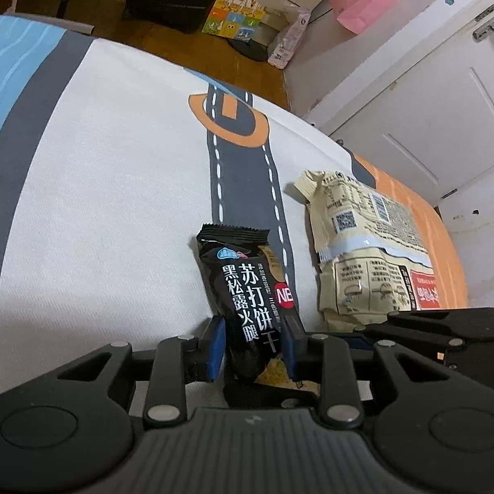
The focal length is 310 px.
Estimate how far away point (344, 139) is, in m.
1.173
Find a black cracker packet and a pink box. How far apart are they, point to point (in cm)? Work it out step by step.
Black cracker packet: pixel (242, 271), depth ≈ 16.1 cm
Pink box: pixel (355, 15), depth ≈ 83.8 cm
Gap in the image plane ≈ 97.8 cm
Depth gap = 83.8 - 16.1 = 67.7 cm
Total distance = √(gap in the image plane² + depth gap²) = √(97.8² + 67.7²) = 118.9 cm
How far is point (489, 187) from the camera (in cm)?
124.6
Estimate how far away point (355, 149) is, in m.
1.209
